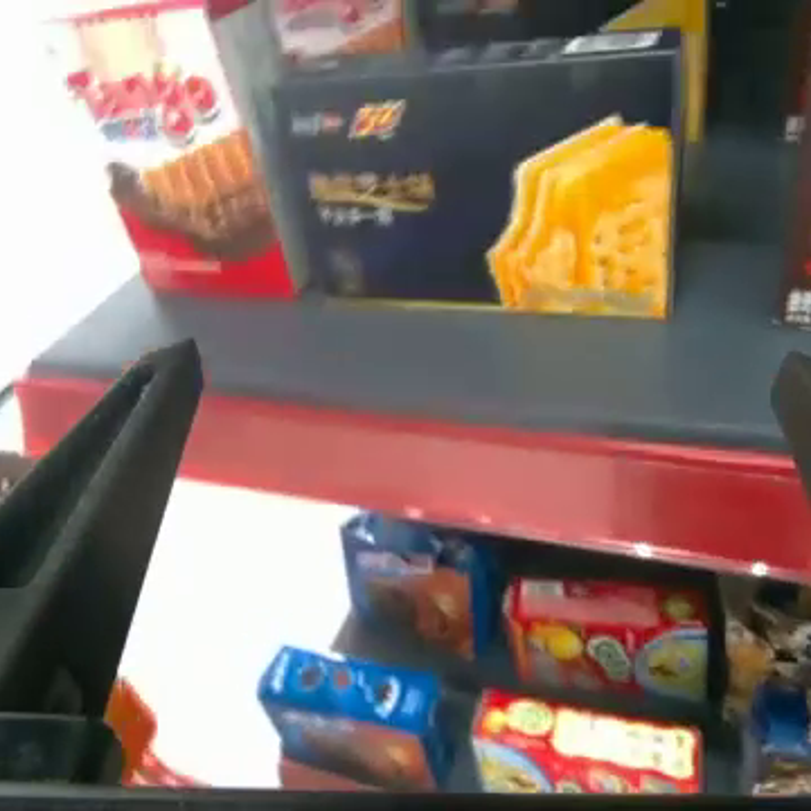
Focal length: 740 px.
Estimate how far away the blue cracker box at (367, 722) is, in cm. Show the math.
Physical size ≈ 15.1 cm
Endpoints: (262, 702), (446, 738)
Size in pixels = √((446 − 262)² + (738 − 702)²) = 187 px
Distance from the camera = focal length × physical size ÷ size in pixels = 740 × 15.1 ÷ 187 = 59.8 cm
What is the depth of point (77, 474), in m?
0.10
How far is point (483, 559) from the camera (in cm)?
64.9
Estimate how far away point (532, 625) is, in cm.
61.2
